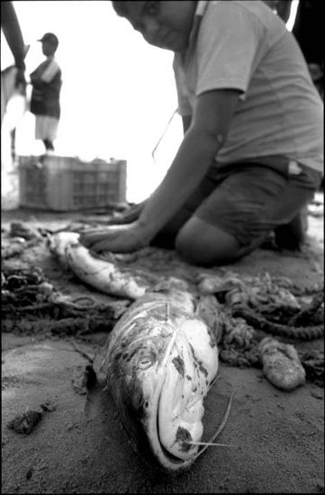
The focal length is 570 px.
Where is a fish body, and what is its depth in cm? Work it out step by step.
Pixel: (149, 358)
Endpoints: (77, 234), (193, 461)
Size in pixels = sqrt((193 - 77)**2 + (461 - 234)**2) = 255 px
True size ~ 40.4 cm
Distance = focal length * true size / size in pixels = 570 * 40.4 / 255 = 90.3 cm
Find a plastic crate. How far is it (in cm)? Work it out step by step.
Pixel: (70, 183)
Endpoints: (19, 183), (125, 183)
Size in pixels = 125 - 19 = 106 px
True size ~ 48.6 cm
Distance = focal length * true size / size in pixels = 570 * 48.6 / 106 = 261.3 cm
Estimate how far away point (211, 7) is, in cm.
150.2
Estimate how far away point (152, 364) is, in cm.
87.1
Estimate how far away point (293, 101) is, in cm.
176.1
